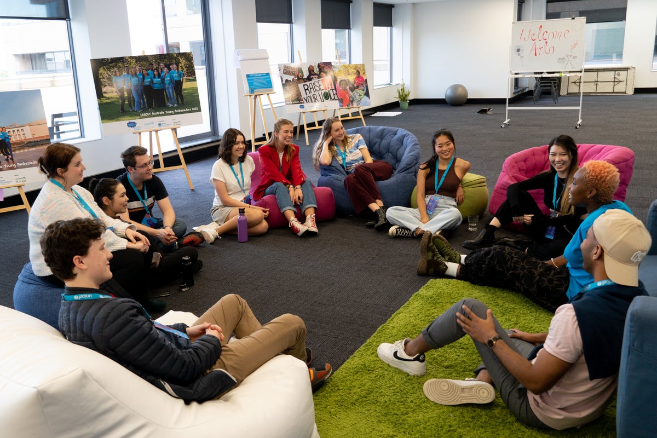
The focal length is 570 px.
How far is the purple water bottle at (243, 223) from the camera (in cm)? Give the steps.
Opposite edges: (242, 207), (242, 242)
Real span: about 29.2 cm
Span in pixels = 242 - 207 = 35 px
Depth = focal length * real span / span in pixels = 570 * 29.2 / 35 = 475.5 cm
